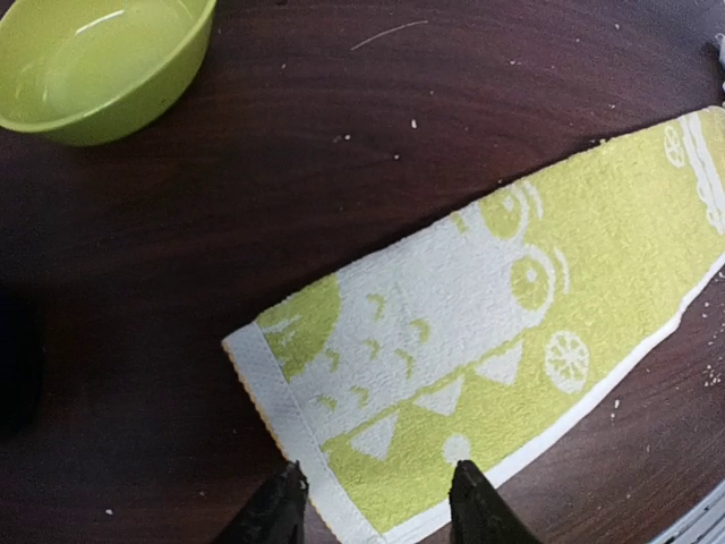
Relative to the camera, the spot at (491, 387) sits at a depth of 16.2 cm.
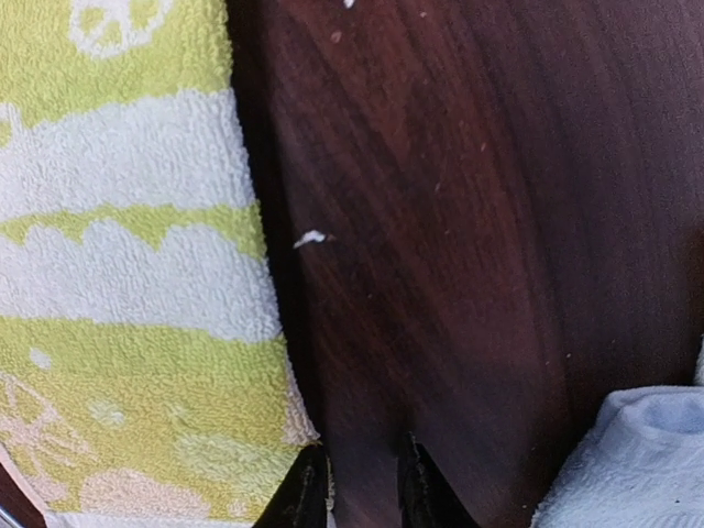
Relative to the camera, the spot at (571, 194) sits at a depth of 7.7 cm.
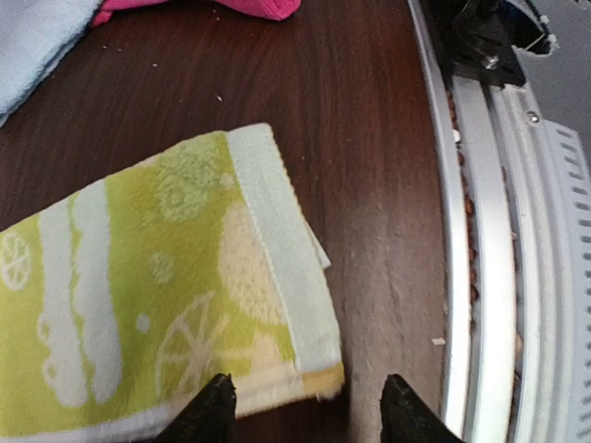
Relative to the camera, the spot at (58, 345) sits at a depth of 11.5 cm.
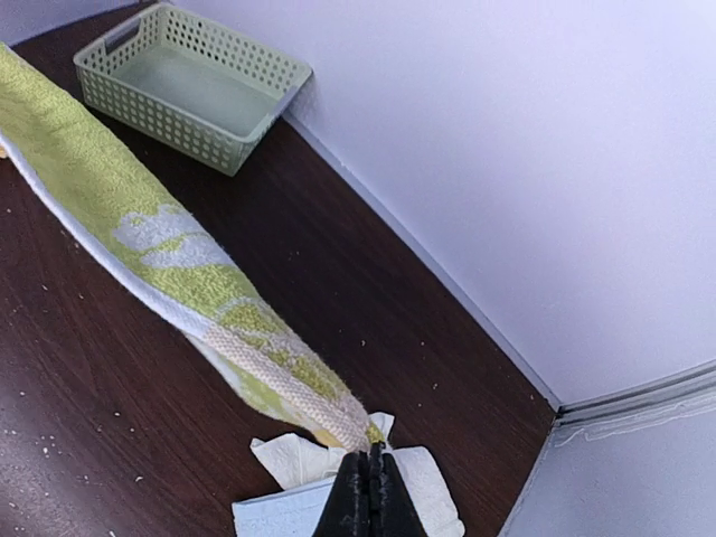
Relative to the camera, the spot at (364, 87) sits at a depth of 48.6 cm.
